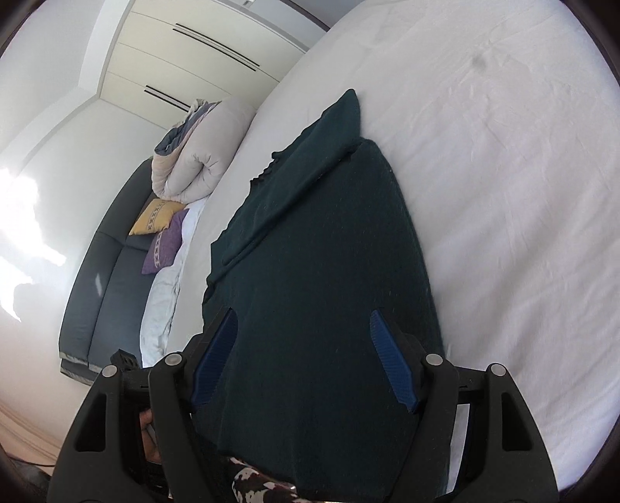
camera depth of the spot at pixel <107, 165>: 165 cm
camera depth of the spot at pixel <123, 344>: 109 cm
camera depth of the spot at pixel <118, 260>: 134 cm
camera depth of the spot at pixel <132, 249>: 144 cm
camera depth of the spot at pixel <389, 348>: 9 cm
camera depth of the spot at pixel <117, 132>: 179 cm
